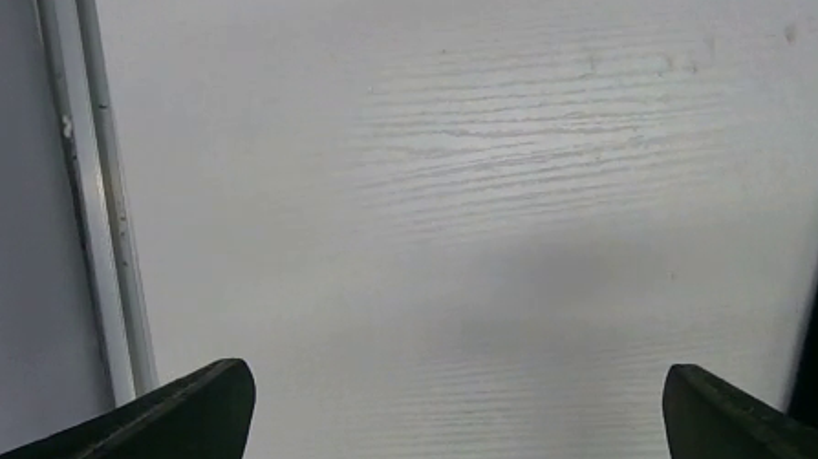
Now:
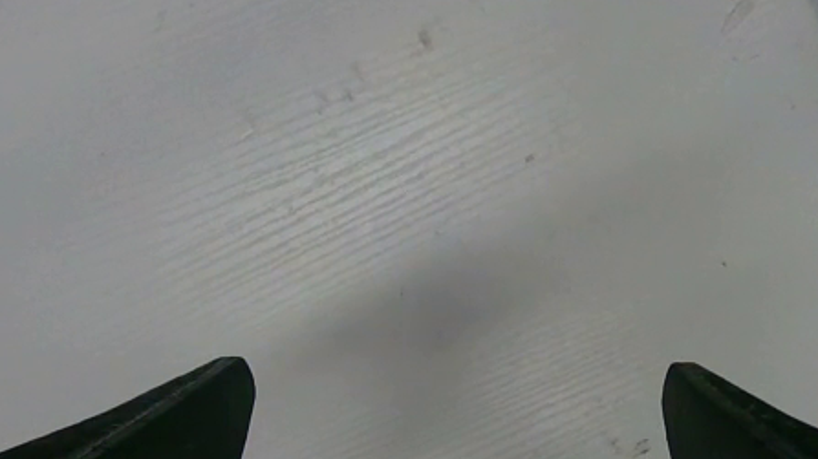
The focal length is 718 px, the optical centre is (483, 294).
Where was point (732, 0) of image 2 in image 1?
out of view
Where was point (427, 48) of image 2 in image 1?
[790, 44]
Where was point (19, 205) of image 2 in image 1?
[352, 74]
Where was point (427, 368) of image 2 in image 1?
[671, 355]
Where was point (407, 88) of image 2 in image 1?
[755, 78]
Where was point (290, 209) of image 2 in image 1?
[598, 158]
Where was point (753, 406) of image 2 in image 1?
on the gripper
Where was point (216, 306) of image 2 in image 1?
[495, 227]
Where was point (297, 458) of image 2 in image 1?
[516, 394]
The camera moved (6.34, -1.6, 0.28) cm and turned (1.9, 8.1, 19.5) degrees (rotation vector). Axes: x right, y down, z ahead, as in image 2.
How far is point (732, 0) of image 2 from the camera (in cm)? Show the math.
In image 1: out of view, so can't triangulate
Depth by eye ≈ 29.0 cm
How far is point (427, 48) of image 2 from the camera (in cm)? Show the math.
In image 1: (790, 44)
Lens distortion: small
Without the rotation = (790, 44) rotated by (-1.9, -8.1, -19.5) degrees = (585, 13)
Disparity in x = 585 - 427 = 158 px
Pixels from centre = 585 - 483 = 102 px
Depth = (focal length × move right - pixels from centre × move ahead) / disparity = (718 × 6.34 - 102 × 0.28) / 158 = (4552.12 - 28.56) / 158 = 4523.56 / 158 = 28.6 cm
